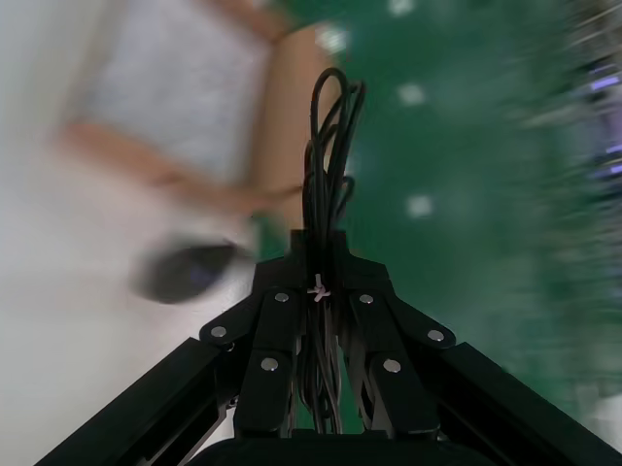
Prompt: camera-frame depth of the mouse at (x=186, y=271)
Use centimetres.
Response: about 38.7 centimetres

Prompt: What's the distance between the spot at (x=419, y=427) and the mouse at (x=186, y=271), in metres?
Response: about 0.340 metres

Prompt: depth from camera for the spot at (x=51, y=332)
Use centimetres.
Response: about 30.7 centimetres

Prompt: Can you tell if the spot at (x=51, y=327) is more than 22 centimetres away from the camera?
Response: yes

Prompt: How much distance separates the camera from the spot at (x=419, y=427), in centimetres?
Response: about 7.5 centimetres

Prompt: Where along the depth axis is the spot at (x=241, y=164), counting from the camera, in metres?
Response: about 0.447 metres

